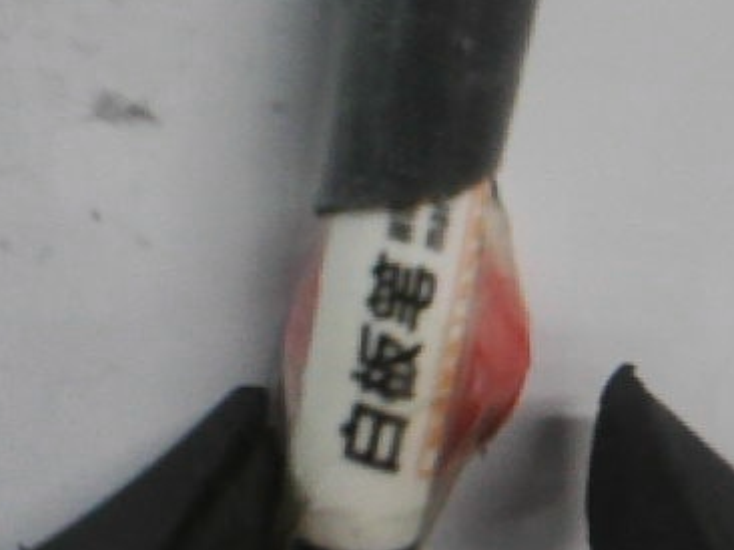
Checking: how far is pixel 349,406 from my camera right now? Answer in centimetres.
approximately 9.1 centimetres
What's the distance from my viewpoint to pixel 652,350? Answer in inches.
approximately 4.9 inches
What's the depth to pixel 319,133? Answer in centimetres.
approximately 11.4 centimetres
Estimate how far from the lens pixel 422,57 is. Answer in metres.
approximately 0.085 metres
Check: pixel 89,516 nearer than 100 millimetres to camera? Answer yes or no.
yes
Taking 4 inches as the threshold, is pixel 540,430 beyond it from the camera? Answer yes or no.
yes
